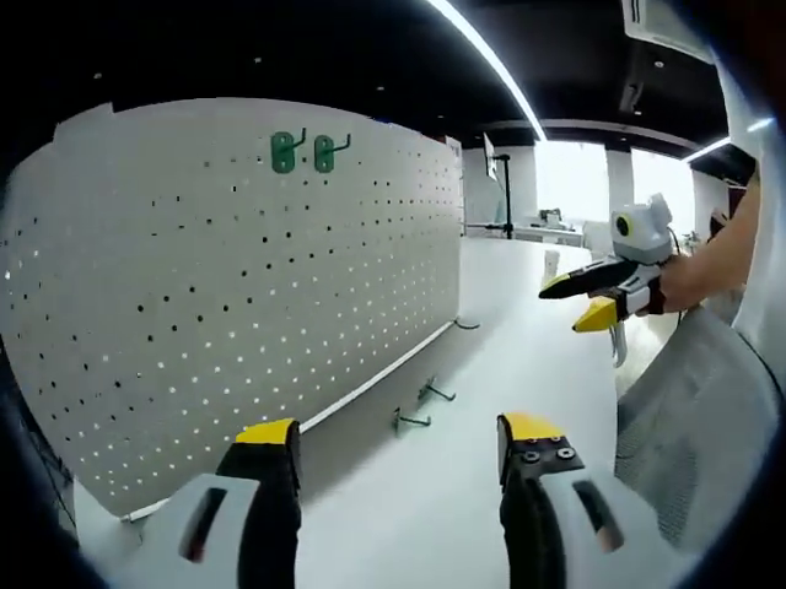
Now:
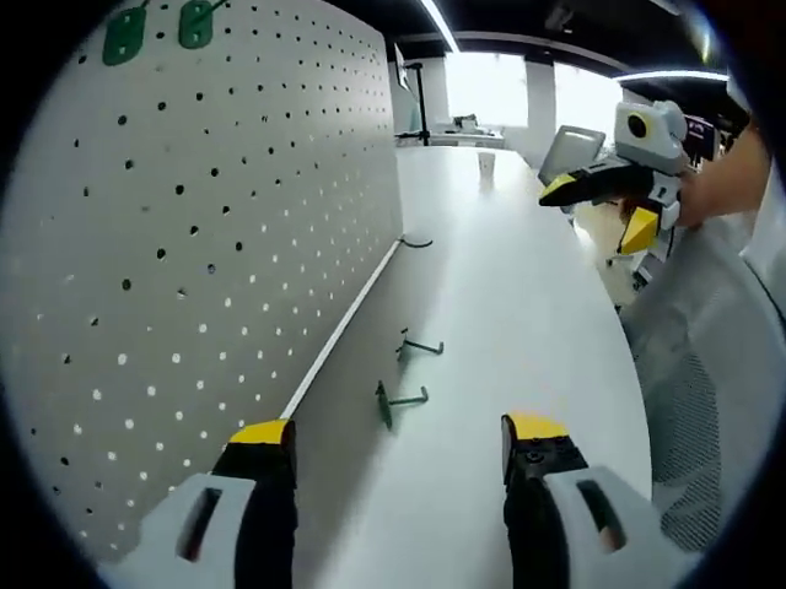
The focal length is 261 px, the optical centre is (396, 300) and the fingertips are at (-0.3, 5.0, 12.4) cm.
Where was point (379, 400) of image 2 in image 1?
[393, 417]
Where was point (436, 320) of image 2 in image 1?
[459, 379]
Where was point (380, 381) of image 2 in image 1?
[398, 407]
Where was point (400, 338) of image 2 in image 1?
[426, 382]
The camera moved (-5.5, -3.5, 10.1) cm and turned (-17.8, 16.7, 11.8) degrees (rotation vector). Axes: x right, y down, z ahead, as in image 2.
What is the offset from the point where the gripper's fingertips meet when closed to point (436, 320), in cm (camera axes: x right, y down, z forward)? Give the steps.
In image 1: (459, 379)
Lens distortion: too large to triangulate
Estimated depth ~ 29.4 cm
Right of the camera ~ 4.6 cm
Down from the camera ~ 2.4 cm
Offset = (right, down, depth) - fingertips = (4.6, 2.4, 29.4) - (-0.3, 5.0, 12.4) = (4.9, -2.6, 17.0) cm
Between the fingers? no
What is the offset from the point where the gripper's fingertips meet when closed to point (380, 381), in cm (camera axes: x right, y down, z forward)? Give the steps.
In image 1: (398, 407)
Lens distortion: too large to triangulate
Estimated depth ~ 21.8 cm
Right of the camera ~ -1.4 cm
Down from the camera ~ 7.0 cm
Offset = (right, down, depth) - fingertips = (-1.4, 7.0, 21.8) - (-0.3, 5.0, 12.4) = (-1.1, 2.0, 9.4) cm
Between the fingers? no
